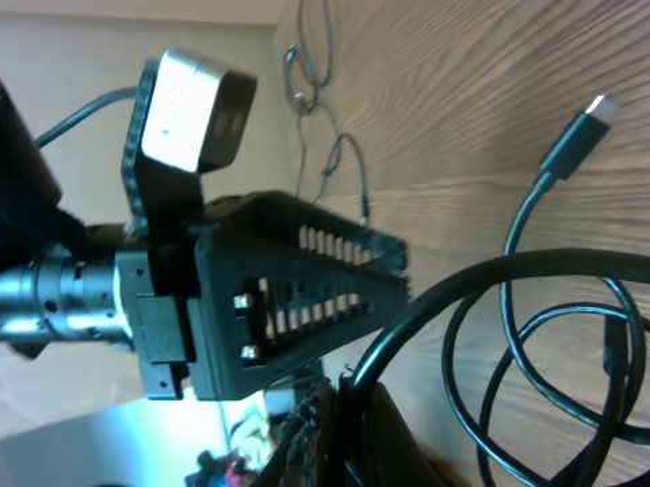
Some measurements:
[request] From where this photo was taken, how far away is the spot at 275,92? Use a full sentence.
[reply] The depth of the spot at 275,92 is 1.011 m.
[request] What distance is the spot at 333,135 from the camera at? Use a full sentence.
[reply] The z-distance from the camera to the spot at 333,135 is 0.719 m.
[request] Checking: how far is the spot at 436,158 from my camera right now? Use a full sentence.
[reply] As far as I can tell, the spot at 436,158 is 0.439 m from the camera.
[request] Please estimate how far the spot at 167,349 lies from the spot at 406,299. Use a full sentence.
[reply] The segment joining the spot at 167,349 and the spot at 406,299 has a length of 0.092 m.
[request] Between the spot at 406,299 and the spot at 496,73, which is at greater depth? Use a full sentence.
[reply] Looking at the spot at 406,299 and the spot at 496,73, the one further back is the spot at 496,73.
[request] How far is the spot at 436,20 from the spot at 333,135? Use a full sentence.
[reply] Measured in 3D, the distance from the spot at 436,20 to the spot at 333,135 is 0.332 m.
[request] Which is the far one, the spot at 167,349 or the spot at 436,20? Use a full sentence.
[reply] Of the two, the spot at 167,349 and the spot at 436,20, the farther is the spot at 436,20.
